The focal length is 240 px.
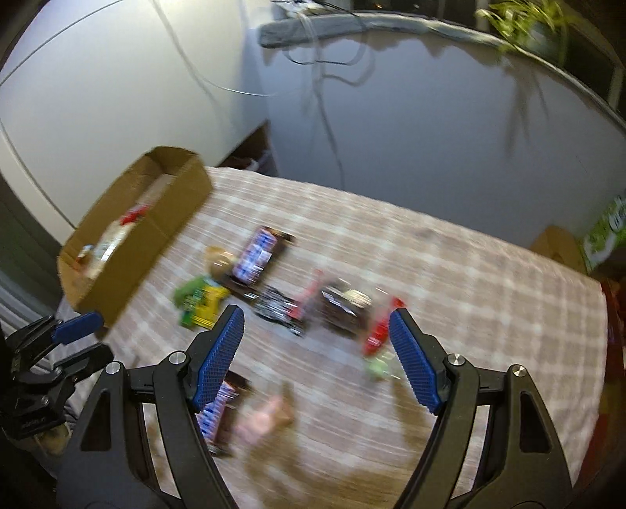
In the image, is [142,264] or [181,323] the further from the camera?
[142,264]

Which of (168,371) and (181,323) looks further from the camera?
(181,323)

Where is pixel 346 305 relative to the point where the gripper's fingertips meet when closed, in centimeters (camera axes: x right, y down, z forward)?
(2.3, 0.7, 4.6)

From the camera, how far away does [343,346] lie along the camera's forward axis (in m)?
0.18

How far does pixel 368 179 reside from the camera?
0.74m

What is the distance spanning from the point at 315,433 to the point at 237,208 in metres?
0.26

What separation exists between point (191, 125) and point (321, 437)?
617mm

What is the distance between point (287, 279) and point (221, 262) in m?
0.07

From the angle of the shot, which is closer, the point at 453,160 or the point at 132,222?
the point at 132,222

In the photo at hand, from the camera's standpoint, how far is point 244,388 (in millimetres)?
161

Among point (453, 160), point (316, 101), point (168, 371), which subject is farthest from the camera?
point (316, 101)

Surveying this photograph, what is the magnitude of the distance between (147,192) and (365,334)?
41.2cm

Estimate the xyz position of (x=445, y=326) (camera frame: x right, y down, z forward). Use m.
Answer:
(0.114, 0.068, 0.179)

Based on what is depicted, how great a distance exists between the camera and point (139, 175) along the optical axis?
0.33 meters

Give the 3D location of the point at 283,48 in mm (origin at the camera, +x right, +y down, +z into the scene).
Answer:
(-83, -532, 476)

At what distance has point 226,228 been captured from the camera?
10.82 inches

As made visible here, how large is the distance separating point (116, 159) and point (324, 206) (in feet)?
1.36

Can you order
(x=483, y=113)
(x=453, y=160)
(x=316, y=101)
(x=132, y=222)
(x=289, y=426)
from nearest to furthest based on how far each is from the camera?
(x=289, y=426) < (x=132, y=222) < (x=483, y=113) < (x=453, y=160) < (x=316, y=101)

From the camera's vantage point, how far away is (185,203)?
0.911 feet

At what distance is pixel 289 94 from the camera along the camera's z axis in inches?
23.77

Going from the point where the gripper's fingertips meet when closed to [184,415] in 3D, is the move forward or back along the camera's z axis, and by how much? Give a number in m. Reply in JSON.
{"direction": "back", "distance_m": 0.083}

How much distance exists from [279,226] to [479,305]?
0.730ft

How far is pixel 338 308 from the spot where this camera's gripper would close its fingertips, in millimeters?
51

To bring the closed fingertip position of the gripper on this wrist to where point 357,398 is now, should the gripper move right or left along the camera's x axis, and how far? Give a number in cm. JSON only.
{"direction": "right", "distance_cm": 3.2}

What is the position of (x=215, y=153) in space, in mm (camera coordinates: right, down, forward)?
(-264, -255, 575)

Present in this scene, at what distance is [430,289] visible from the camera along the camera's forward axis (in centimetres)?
20.0

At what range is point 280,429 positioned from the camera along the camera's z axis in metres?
0.15
